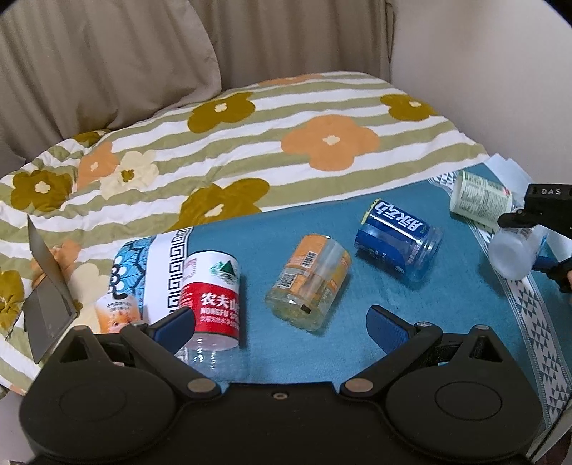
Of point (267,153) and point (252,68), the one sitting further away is point (252,68).
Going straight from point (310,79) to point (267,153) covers 21.4 inches.
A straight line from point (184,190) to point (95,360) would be 27.4 inches long.
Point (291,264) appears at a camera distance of 9.8 inches.
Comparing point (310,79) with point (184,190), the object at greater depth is point (310,79).
